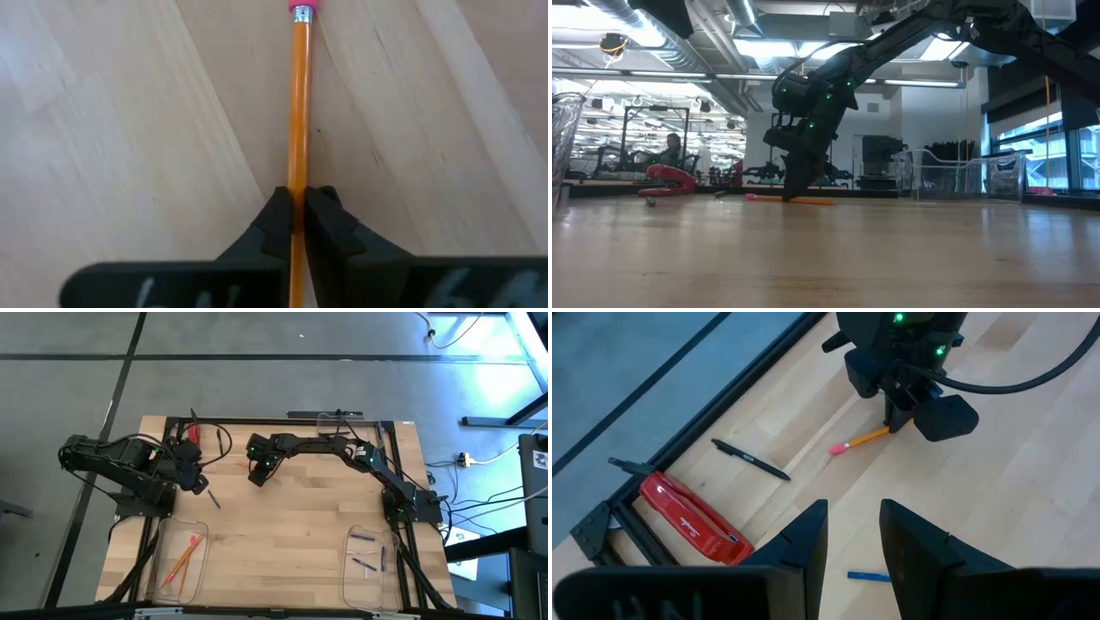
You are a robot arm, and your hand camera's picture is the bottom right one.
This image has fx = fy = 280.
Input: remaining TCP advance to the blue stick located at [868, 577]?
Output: 18 centimetres
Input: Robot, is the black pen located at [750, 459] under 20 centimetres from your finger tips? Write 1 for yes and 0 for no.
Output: 0
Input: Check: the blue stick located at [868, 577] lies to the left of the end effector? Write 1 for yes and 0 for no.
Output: 0
